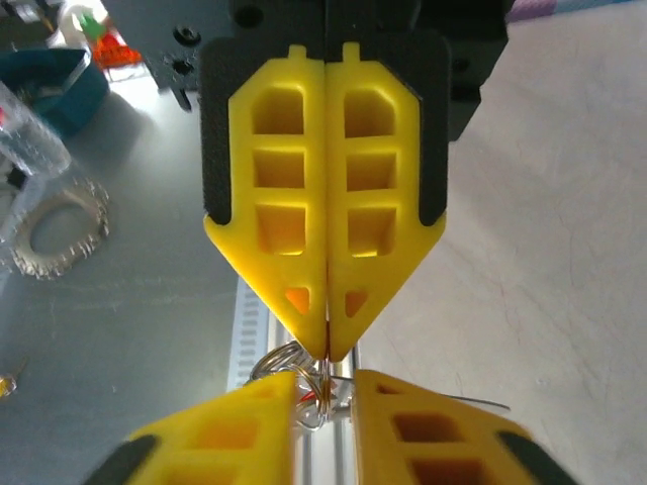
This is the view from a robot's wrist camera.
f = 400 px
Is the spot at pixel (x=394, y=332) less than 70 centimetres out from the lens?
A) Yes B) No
A
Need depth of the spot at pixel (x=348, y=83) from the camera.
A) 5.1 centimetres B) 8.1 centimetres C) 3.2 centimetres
B
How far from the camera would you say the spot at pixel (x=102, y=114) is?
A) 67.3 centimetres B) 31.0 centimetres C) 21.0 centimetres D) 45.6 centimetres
A
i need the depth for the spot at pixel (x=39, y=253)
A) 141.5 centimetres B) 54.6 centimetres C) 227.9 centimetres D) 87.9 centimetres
B
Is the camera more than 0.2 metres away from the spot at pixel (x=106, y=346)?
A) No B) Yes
B
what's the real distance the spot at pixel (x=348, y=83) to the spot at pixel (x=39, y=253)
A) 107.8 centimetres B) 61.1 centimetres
B
